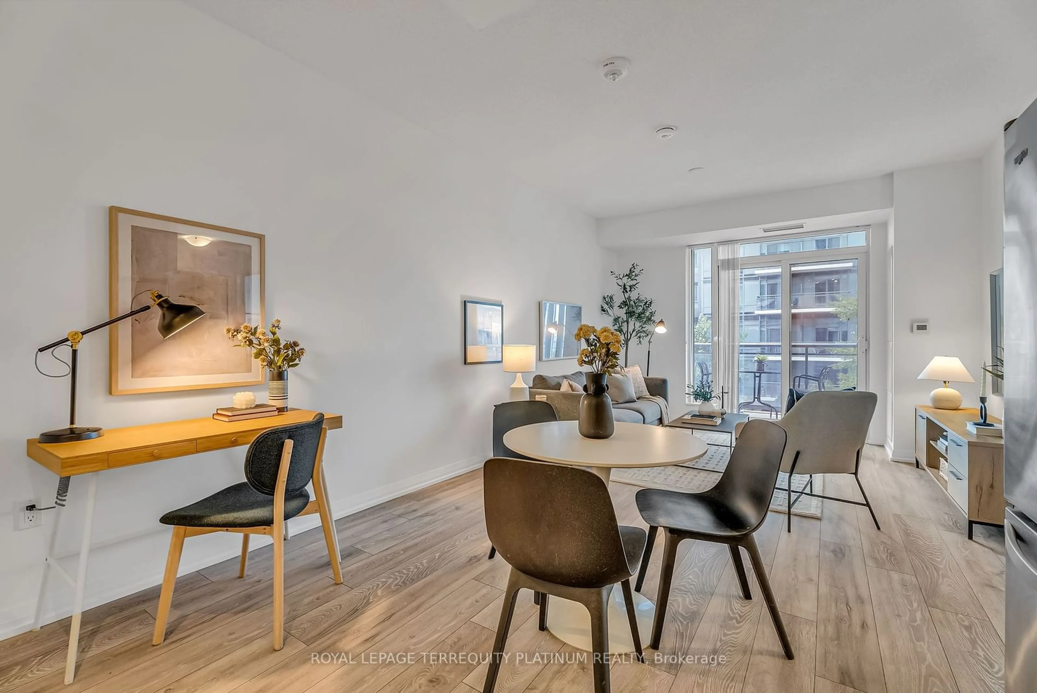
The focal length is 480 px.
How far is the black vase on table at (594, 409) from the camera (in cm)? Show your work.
Opposite edges: (598, 372), (595, 439)
Real size ≈ 30.9 cm
Apparent size = √((598 − 595)² + (439 − 372)²) = 67 px
Distance from the camera = focal length × real size / apparent size = 480 × 30.9 / 67 = 221.4 cm
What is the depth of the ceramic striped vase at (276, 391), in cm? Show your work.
Opposite edges: (279, 370), (279, 412)
Real size ≈ 23.2 cm
Apparent size = 412 − 370 = 42 px
Distance from the camera = focal length × real size / apparent size = 480 × 23.2 / 42 = 265.1 cm
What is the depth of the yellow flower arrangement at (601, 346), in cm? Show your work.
Opposite edges: (605, 326), (605, 374)
Real size ≈ 22.8 cm
Apparent size = 374 − 326 = 48 px
Distance from the camera = focal length × real size / apparent size = 480 × 22.8 / 48 = 228.0 cm
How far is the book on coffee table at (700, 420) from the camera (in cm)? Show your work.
Opposite edges: (679, 418), (720, 421)
Real size ≈ 38.3 cm
Apparent size = √((720 − 679)² + (421 − 418)²) = 41 px
Distance from the camera = focal length × real size / apparent size = 480 × 38.3 / 41 = 448.4 cm
